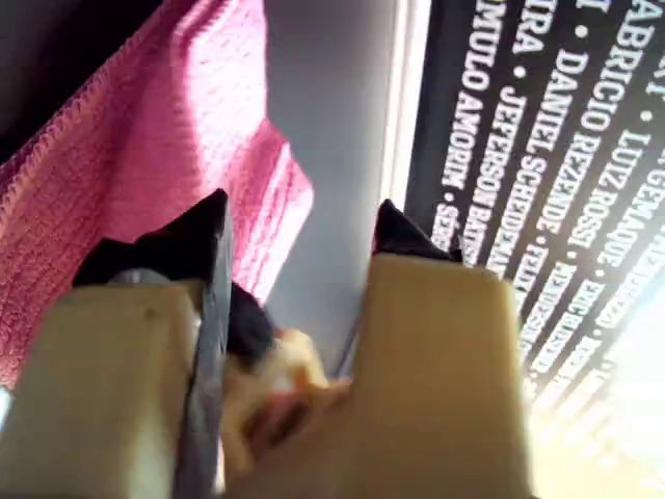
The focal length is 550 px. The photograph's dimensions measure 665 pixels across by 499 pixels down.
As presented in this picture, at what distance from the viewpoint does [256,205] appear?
0.748 ft
